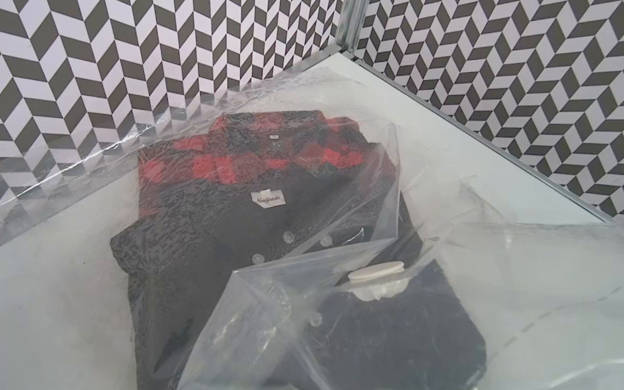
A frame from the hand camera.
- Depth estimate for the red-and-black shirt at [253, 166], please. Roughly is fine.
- 43 cm
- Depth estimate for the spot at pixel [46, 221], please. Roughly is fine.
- 35 cm
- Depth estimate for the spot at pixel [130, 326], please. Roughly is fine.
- 31 cm
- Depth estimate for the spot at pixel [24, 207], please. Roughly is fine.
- 35 cm
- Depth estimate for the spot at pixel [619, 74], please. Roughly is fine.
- 51 cm
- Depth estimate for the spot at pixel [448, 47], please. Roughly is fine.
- 60 cm
